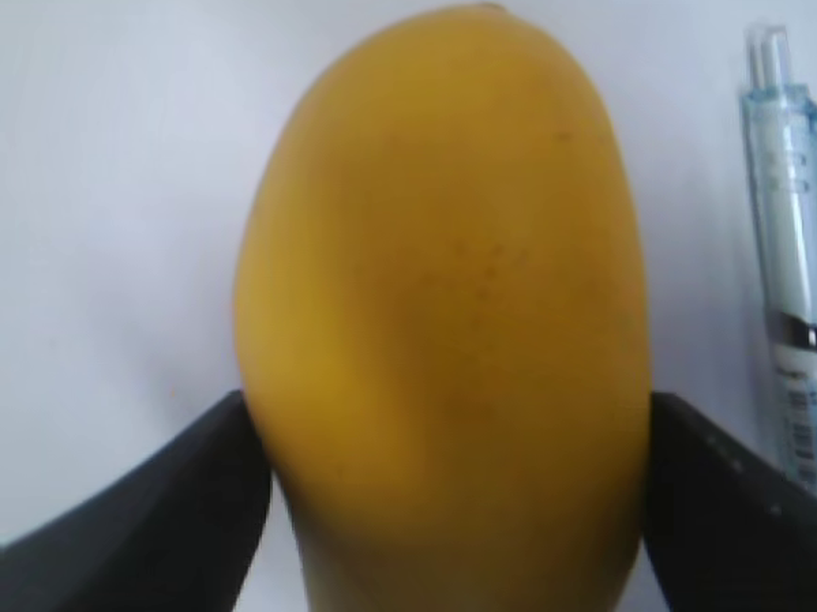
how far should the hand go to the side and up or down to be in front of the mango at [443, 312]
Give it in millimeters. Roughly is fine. 2 mm left; 41 mm up
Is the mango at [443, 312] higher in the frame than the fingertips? yes
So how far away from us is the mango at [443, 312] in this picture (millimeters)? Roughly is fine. roughly 81 mm
